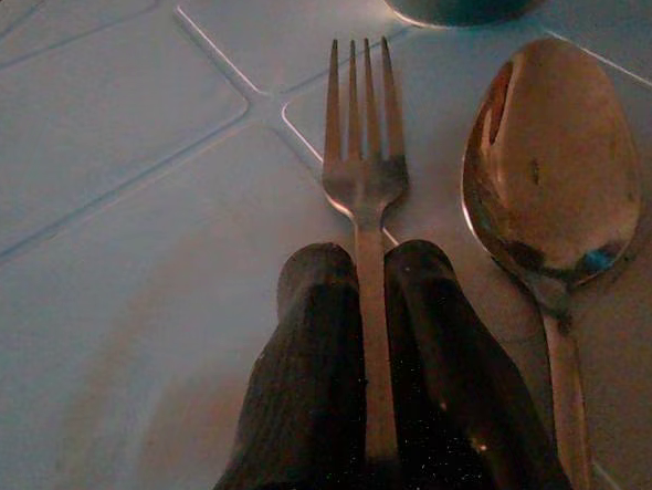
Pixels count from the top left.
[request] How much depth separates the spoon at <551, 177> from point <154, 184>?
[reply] 2.4 cm
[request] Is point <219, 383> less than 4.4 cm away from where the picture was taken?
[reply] Nope
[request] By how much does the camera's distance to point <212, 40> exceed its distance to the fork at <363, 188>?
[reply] 4.6 cm
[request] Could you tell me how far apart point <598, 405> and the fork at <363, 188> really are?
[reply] 7.2 cm
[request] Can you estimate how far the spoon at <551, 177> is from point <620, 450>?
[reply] 5.8 cm
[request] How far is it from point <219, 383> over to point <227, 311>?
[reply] 1.7 cm
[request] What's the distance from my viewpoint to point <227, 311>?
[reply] 10.6 cm
